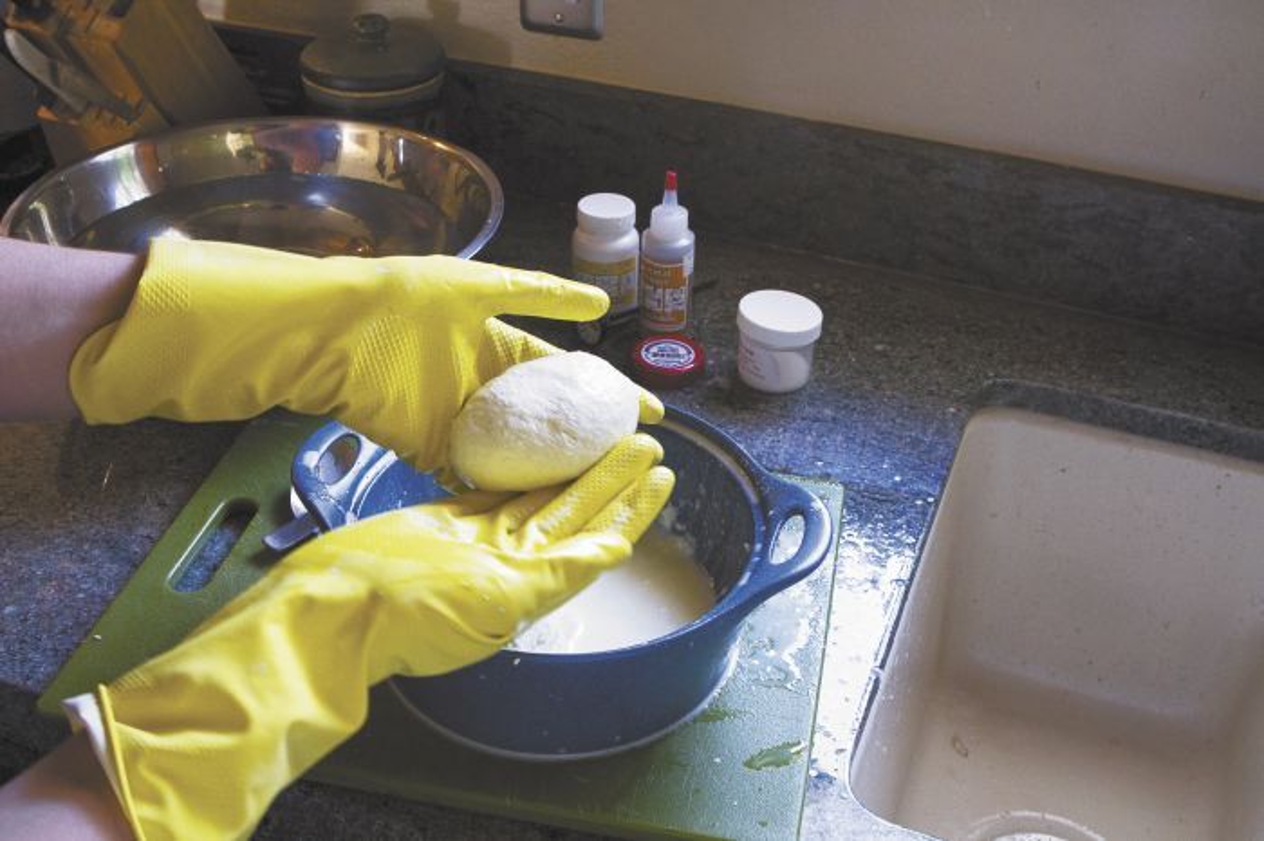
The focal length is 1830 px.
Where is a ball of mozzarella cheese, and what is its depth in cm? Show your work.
Location: (542, 423)
Endpoints: (450, 461), (634, 385)
Span in pixels = √((634 − 450)² + (461 − 385)²) = 199 px
True span ≈ 11.1 cm
Distance from the camera = focal length × true span / span in pixels = 1830 × 11.1 / 199 = 102.1 cm
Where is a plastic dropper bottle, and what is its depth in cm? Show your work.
Location: (667, 266)
Endpoints: (663, 331), (670, 170)
Span in pixels = √((670 − 663)² + (331 − 170)²) = 161 px
True span ≈ 11.3 cm
Distance from the camera = focal length × true span / span in pixels = 1830 × 11.3 / 161 = 128.4 cm
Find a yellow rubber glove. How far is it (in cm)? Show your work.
Location: (320, 341)
Endpoints: (76, 352), (650, 396)
Span in pixels = √((650 − 76)² + (396 − 352)²) = 576 px
True span ≈ 31.8 cm
Distance from the camera = focal length × true span / span in pixels = 1830 × 31.8 / 576 = 101.0 cm
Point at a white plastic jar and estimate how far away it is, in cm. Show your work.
Location: (607, 248)
Endpoints: (598, 194), (618, 314)
Span in pixels = √((618 − 598)² + (314 − 194)²) = 122 px
True span ≈ 8.7 cm
Distance from the camera = focal length × true span / span in pixels = 1830 × 8.7 / 122 = 130.5 cm
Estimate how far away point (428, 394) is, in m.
1.05
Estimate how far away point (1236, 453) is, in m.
1.27
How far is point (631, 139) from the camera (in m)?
1.42
